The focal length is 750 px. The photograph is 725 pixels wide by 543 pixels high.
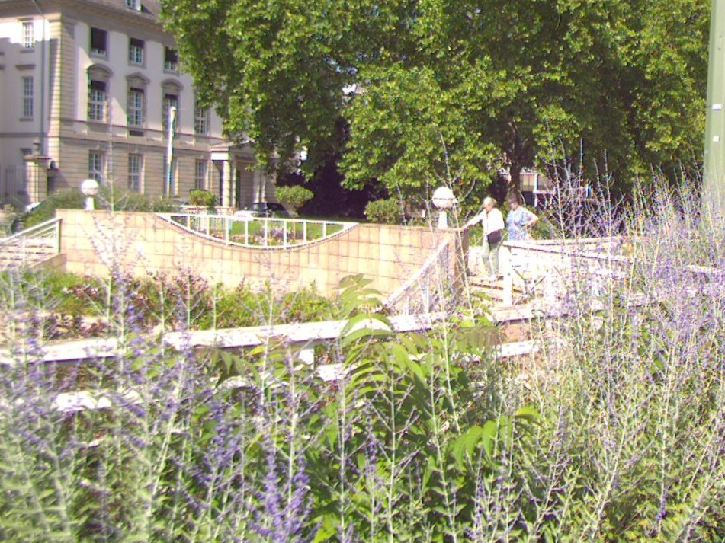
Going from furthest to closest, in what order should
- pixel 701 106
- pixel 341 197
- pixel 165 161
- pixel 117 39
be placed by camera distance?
pixel 165 161 > pixel 117 39 > pixel 341 197 > pixel 701 106

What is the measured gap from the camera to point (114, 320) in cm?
383

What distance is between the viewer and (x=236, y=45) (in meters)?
29.1

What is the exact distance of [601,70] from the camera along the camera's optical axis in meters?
32.8

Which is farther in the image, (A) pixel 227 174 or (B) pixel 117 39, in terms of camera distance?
(A) pixel 227 174

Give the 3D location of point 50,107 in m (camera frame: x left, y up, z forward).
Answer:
(20.40, 10.63, 53.12)

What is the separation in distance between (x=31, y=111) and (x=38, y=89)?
5.13 feet

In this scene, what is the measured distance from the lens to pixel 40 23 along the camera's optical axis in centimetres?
5306

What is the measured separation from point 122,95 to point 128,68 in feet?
6.34

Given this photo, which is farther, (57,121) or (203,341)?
(57,121)

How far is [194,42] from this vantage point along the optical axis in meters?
33.3

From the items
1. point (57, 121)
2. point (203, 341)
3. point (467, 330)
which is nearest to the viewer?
point (467, 330)

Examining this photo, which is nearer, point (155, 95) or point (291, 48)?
point (291, 48)

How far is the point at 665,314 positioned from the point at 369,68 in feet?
90.6

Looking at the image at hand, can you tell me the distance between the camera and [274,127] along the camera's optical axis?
38546 millimetres

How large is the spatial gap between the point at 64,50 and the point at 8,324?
39.6 metres

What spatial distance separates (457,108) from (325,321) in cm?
1744

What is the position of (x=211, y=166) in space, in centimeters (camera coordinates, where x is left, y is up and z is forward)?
(1237, 856, 6521)

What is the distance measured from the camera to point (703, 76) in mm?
8936

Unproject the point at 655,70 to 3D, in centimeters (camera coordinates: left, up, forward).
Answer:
(-1239, 820, 3003)

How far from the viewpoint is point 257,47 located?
2916 centimetres

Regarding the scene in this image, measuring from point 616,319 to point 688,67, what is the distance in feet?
103

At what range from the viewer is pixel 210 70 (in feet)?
129
